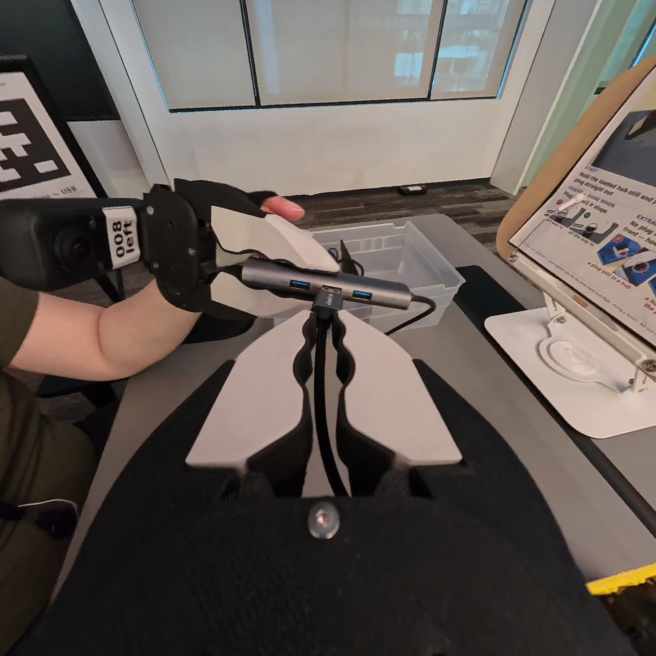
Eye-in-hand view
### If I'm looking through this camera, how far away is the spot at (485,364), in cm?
42.8

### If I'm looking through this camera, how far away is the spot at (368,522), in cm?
5.0

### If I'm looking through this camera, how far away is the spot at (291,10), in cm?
200.0

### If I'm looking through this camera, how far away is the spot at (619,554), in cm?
26.7

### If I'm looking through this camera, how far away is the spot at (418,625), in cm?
3.9

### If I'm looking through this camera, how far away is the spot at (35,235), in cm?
13.2

